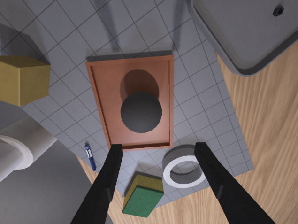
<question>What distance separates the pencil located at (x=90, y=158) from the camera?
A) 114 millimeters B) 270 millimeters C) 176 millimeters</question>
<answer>B)</answer>
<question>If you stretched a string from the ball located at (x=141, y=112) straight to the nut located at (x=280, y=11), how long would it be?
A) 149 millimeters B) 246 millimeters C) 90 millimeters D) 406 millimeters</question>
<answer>B)</answer>
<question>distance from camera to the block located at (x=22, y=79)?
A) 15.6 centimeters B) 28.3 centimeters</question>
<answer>A)</answer>
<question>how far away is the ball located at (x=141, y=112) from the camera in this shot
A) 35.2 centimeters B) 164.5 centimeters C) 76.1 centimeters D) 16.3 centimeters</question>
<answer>D)</answer>
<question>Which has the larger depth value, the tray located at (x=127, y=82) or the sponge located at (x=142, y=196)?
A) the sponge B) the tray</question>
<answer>A)</answer>
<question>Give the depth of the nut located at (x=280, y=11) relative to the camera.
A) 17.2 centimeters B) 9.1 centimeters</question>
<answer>A)</answer>
